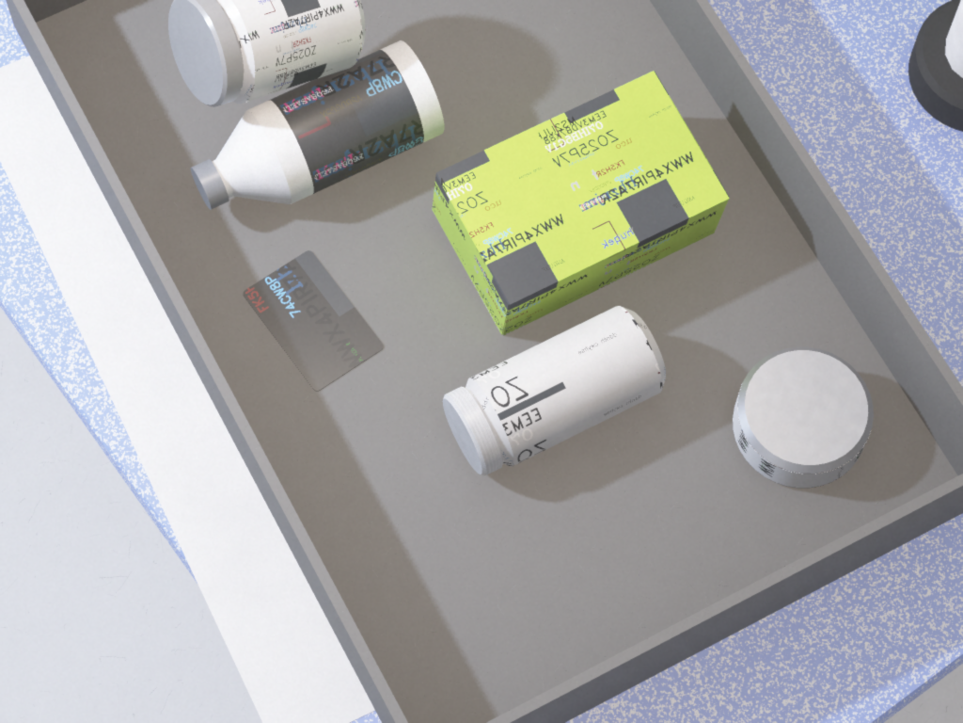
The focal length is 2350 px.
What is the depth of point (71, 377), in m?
1.51
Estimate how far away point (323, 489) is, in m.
1.48
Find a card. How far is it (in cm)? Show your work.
Location: (313, 320)
Edges: (275, 270), (350, 369)
Size in the image = √((350 - 275)² + (369 - 270)²) = 124 px
True size ≈ 8.5 cm
Distance from the camera = focal length × true size / size in the image = 2350 × 8.5 / 124 = 161.1 cm
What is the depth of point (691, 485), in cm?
148.2
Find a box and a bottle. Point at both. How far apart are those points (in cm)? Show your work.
Box: at (578, 202), depth ≈ 148.4 cm
Bottle: at (325, 131), depth ≈ 150.4 cm
Gap in the image plane ≈ 16.7 cm
Depth gap = 150.4 - 148.4 = 2.0 cm
Straight-line distance = √(gap in the image plane² + depth gap²) = √(16.7² + 2.0²) = 16.8 cm
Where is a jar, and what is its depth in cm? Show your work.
Location: (261, 44)
Edges: (173, 53), (360, 53)
Size in the image = 360 - 173 = 187 px
True size ≈ 11.8 cm
Distance from the camera = focal length × true size / size in the image = 2350 × 11.8 / 187 = 148.3 cm
